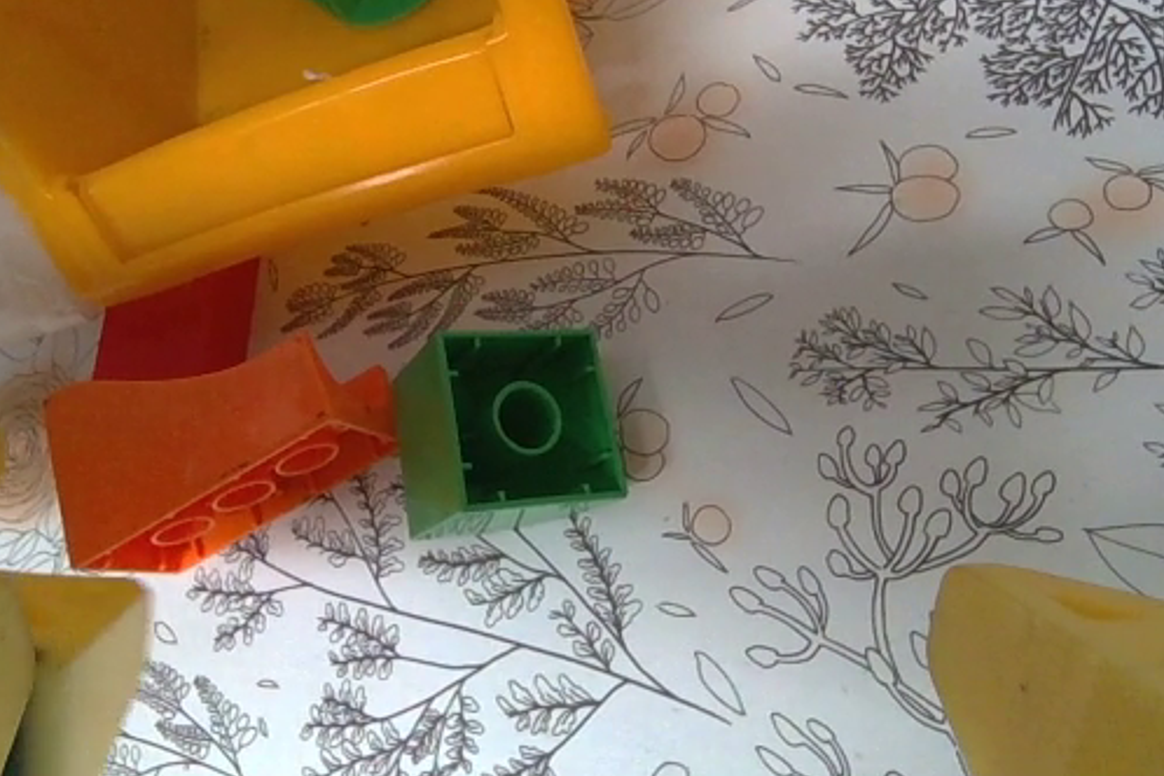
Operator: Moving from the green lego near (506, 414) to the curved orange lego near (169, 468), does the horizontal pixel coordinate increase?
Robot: no
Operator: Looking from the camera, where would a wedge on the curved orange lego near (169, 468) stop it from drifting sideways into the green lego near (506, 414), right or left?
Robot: right
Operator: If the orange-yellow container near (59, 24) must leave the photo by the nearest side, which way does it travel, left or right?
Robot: left
